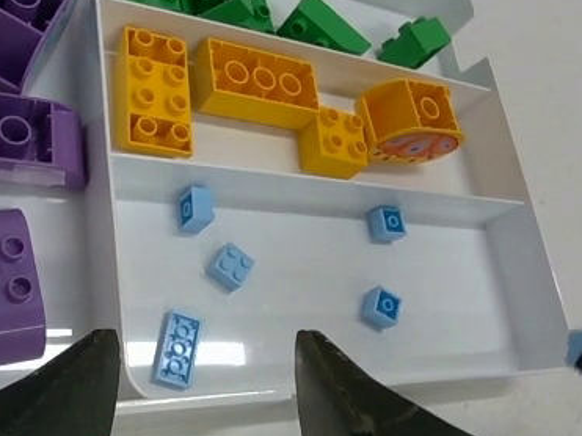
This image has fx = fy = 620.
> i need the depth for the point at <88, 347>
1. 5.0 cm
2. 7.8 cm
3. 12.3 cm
3. 12.3 cm
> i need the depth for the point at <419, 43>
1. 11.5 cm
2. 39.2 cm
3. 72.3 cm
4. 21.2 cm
2. 39.2 cm
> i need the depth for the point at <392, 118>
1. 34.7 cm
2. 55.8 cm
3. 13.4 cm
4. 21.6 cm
1. 34.7 cm
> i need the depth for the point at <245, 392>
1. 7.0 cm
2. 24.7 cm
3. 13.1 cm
2. 24.7 cm
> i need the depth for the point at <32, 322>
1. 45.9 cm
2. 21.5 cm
2. 21.5 cm
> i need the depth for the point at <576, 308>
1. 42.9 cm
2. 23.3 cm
1. 42.9 cm
